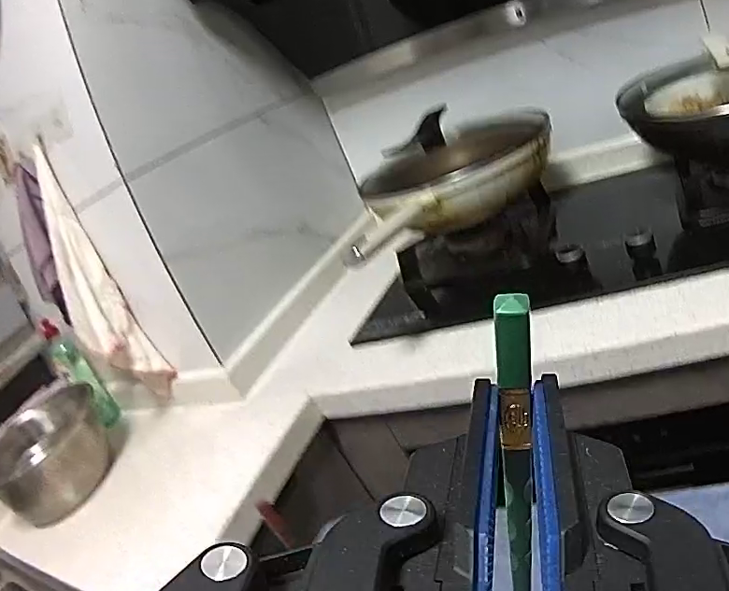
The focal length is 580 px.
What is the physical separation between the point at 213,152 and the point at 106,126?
8.47 inches

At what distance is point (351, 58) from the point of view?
3.444ft

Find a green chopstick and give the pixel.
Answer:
(511, 375)

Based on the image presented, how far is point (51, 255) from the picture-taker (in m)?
0.823

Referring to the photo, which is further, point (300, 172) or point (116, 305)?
point (300, 172)

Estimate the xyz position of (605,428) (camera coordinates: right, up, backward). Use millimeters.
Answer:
(285, -166, -648)

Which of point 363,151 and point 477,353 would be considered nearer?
point 477,353

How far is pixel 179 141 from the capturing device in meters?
0.842

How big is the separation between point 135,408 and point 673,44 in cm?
118.6

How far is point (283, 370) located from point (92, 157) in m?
0.421

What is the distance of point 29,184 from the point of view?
0.816m

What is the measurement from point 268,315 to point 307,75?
48.8cm

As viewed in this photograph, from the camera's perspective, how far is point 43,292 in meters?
0.847

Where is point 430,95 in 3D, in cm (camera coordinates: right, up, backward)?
(12.1, 39.8, -110.8)

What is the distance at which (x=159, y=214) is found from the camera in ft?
2.600

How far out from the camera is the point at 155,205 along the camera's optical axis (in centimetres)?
78.7

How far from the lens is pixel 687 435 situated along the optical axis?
1.981 ft
